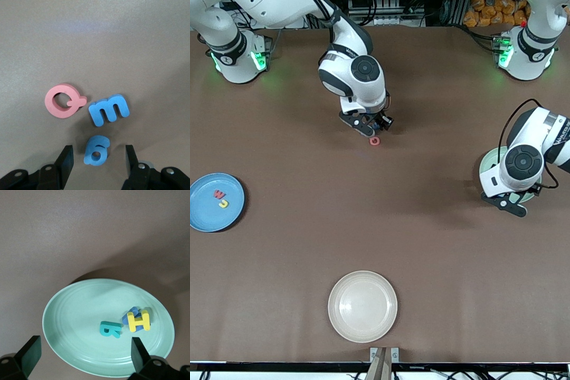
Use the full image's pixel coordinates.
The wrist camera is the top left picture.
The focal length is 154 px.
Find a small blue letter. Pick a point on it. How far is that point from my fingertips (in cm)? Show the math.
Where the fingertips would meet: at (99, 151), depth ≈ 16.4 cm
Small blue letter: at (96, 150), depth ≈ 16.1 cm
Forward = object depth - fingertip depth = 16.1 - 16.4 = -0.3 cm
Right of the fingertips ≈ -0.2 cm
Down from the fingertips ≈ -0.2 cm
Distance = √(forward² + right² + down²) = √((-0.3)² + (-0.2)² + (-0.2)²) = 0.4 cm
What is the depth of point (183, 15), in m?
0.14
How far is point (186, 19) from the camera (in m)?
0.14
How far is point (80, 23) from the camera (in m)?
0.14
